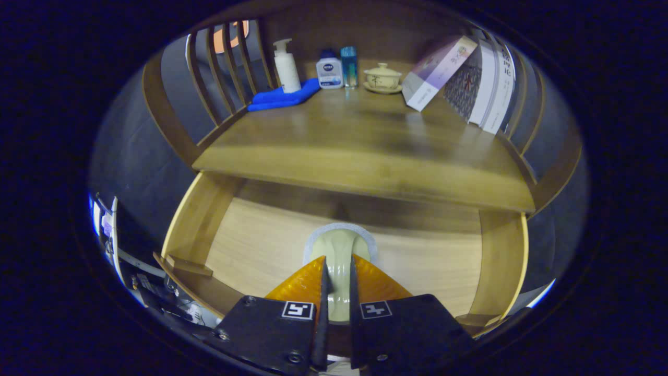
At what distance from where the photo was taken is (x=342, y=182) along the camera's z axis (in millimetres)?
156

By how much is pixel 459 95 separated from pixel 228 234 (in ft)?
1.809

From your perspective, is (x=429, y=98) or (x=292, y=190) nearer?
(x=429, y=98)

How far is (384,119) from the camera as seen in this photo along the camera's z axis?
8.67 inches

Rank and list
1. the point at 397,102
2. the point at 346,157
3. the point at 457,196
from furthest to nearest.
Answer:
the point at 397,102 > the point at 346,157 > the point at 457,196

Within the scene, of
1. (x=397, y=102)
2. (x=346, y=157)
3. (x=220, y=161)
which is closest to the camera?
(x=346, y=157)

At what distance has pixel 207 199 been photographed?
0.241m

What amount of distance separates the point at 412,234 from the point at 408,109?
238 millimetres

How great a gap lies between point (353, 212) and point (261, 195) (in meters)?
0.183

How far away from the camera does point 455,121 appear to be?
21.6cm

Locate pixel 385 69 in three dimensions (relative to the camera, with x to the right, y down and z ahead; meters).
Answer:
(0.096, -0.285, 0.247)

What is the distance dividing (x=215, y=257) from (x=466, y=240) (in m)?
0.465

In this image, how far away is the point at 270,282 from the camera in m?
0.209

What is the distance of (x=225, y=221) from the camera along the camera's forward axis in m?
0.277

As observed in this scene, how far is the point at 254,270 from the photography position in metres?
0.221

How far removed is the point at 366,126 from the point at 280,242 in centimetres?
24.0

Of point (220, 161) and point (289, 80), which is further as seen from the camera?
point (289, 80)

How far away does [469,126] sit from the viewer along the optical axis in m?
0.206

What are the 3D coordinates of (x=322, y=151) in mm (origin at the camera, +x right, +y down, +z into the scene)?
(-18, -51, 187)

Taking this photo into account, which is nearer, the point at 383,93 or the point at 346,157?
the point at 346,157

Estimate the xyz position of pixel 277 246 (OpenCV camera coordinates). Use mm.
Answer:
(-100, 105, 246)

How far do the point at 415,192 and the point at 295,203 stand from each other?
210mm

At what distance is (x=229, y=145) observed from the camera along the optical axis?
0.226m
